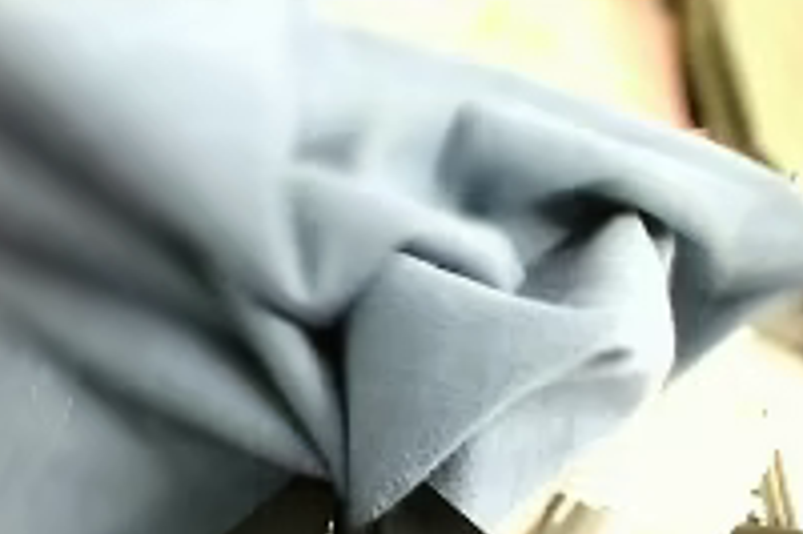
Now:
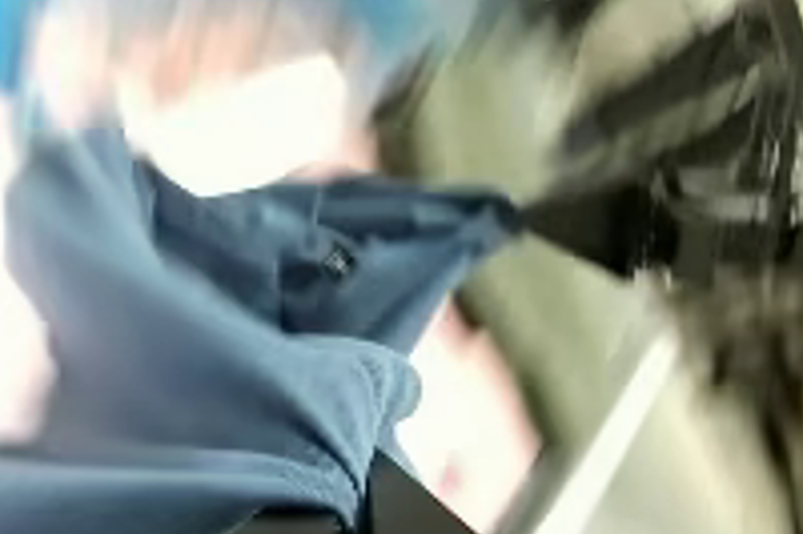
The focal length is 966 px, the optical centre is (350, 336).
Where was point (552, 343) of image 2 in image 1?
[797, 125]
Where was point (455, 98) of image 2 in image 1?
out of view
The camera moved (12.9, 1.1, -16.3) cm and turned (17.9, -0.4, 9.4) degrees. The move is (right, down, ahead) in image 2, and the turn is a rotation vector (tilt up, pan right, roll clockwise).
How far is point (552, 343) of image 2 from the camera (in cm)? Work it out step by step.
Match in image 1: (797, 125)
Lens distortion: small
Corrected for the turn = (797, 125) rotated by (-17.9, 0.4, -9.4) degrees = (777, 360)
Disparity in x = 777 - 552 = 225 px
Pixels from centre = 777 - 350 = 427 px
Depth = (focal length * move right - pixels from centre * move ahead) / disparity = (966 * 12.9 - 427 * (-16.3)) / 225 = (12461.4 - (-6960.1)) / 225 = 19421.5 / 225 = 86.3 cm
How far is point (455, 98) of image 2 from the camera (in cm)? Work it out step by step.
Match in image 1: out of view, so can't triangulate
Depth ≈ 82.8 cm
